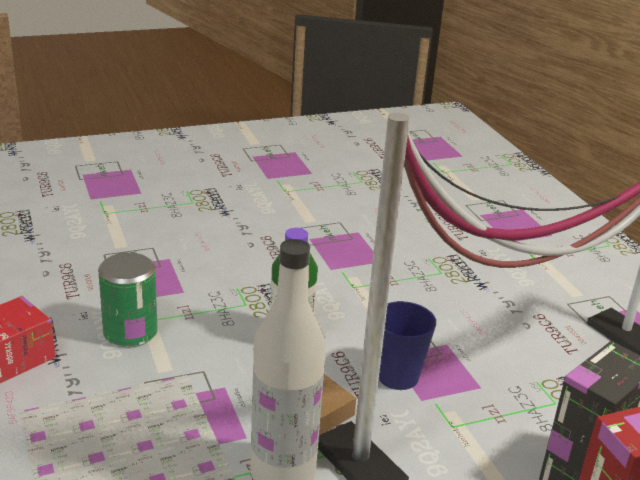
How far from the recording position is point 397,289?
1.384 m

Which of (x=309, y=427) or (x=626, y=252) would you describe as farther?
(x=626, y=252)

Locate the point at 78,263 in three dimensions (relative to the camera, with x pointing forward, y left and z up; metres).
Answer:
(1.393, 0.371, -0.036)

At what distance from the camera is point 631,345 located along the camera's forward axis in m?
1.274

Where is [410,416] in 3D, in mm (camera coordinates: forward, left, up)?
(1138, -114, -222)

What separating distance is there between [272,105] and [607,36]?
174.7cm

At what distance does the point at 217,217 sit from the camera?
1.541 m

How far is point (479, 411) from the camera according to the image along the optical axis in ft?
3.786

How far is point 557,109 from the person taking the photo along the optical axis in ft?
10.901

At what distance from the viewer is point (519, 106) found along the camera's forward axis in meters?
3.462

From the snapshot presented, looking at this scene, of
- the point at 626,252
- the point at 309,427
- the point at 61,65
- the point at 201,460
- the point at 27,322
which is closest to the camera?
the point at 309,427

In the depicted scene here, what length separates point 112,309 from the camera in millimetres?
1190

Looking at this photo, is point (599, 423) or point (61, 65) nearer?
point (599, 423)

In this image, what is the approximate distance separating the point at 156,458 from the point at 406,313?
1.216 ft

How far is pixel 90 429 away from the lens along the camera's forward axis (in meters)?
1.083

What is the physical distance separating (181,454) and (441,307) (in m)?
0.475

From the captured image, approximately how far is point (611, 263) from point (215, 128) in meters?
0.829
